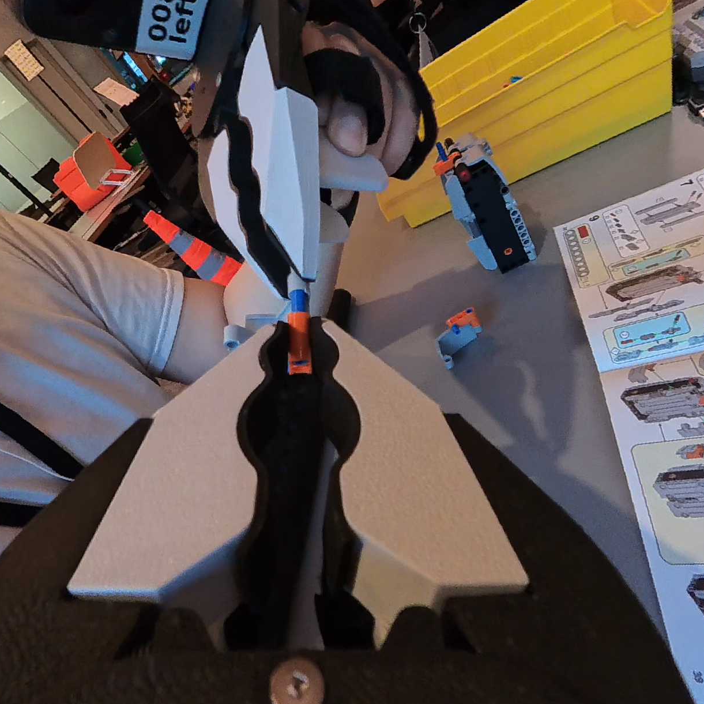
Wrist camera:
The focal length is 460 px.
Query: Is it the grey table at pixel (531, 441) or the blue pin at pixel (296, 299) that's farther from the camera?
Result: grey table
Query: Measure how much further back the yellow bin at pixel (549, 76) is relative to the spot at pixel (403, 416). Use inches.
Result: 14.0
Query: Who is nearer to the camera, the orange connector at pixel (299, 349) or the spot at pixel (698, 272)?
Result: orange connector at pixel (299, 349)
